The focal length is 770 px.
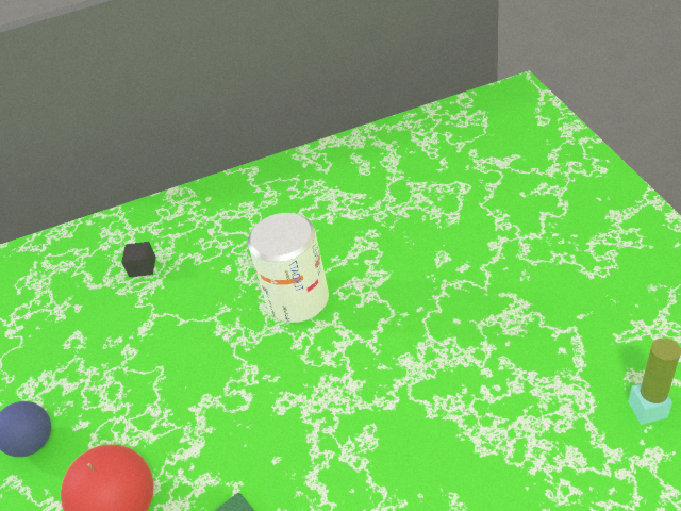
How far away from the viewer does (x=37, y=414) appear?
78.6 cm

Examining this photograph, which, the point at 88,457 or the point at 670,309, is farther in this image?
the point at 670,309

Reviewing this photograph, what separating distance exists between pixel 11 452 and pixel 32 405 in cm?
5.0

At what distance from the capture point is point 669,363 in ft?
2.215

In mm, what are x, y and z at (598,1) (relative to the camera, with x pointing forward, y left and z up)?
(2637, -884, 870)

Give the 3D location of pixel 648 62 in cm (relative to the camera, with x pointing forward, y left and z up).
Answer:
(235.7, -94.3, 59.1)

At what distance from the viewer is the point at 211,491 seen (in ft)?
2.458

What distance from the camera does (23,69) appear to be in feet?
3.374

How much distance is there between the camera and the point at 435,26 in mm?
1202

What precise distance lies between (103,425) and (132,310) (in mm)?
159

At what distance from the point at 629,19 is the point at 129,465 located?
2366 millimetres

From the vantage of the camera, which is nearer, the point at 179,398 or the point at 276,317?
the point at 179,398

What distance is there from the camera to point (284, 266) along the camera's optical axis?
0.811m

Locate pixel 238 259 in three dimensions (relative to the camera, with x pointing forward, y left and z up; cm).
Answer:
(96.7, 12.8, -0.5)

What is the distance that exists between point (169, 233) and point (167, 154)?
218mm

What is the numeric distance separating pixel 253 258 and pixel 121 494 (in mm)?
271

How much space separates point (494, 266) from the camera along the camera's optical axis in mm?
901

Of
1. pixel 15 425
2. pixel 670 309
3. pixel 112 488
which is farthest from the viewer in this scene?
pixel 670 309

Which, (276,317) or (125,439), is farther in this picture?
(276,317)

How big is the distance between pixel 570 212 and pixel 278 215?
0.365 meters

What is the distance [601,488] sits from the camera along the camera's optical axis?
2.292ft

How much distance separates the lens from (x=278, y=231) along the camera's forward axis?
2.726 feet

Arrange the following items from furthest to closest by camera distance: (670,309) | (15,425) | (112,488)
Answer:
1. (670,309)
2. (15,425)
3. (112,488)
